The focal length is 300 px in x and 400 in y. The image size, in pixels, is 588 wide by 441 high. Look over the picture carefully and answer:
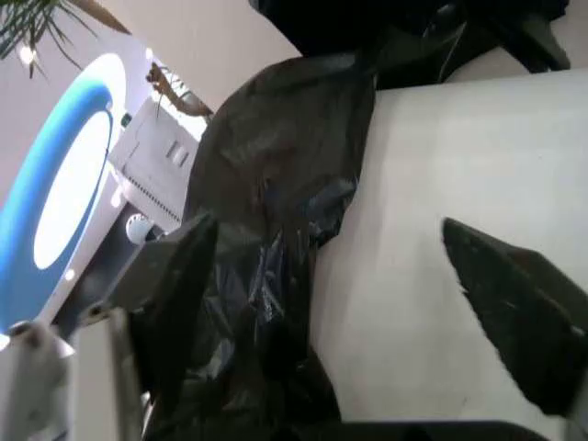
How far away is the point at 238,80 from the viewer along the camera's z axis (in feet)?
2.07

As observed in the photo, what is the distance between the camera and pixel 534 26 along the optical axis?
0.823ft

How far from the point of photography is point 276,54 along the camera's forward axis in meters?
0.52

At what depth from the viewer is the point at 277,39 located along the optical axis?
494 millimetres

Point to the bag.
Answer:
[267,239]
